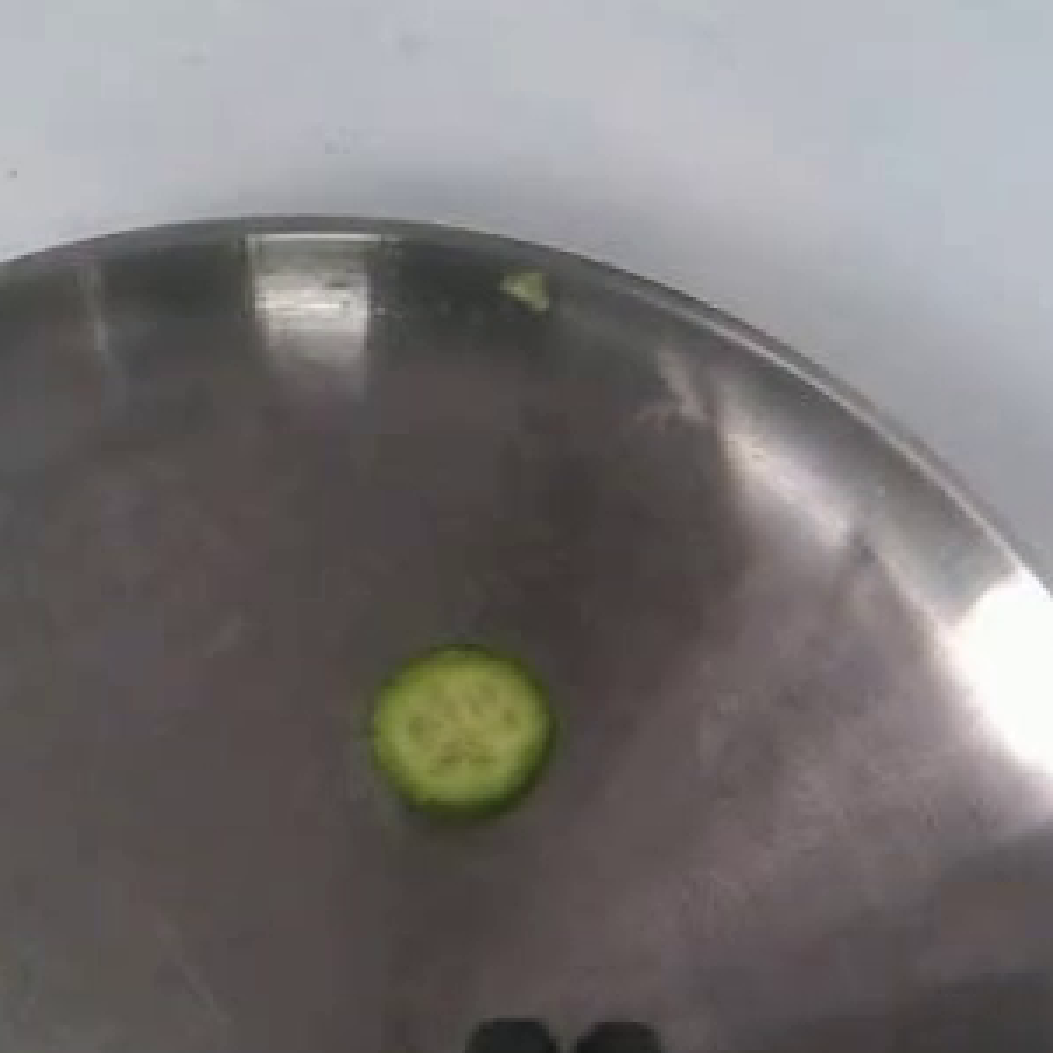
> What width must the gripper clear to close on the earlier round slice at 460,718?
27 mm
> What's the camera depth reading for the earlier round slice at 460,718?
256 mm
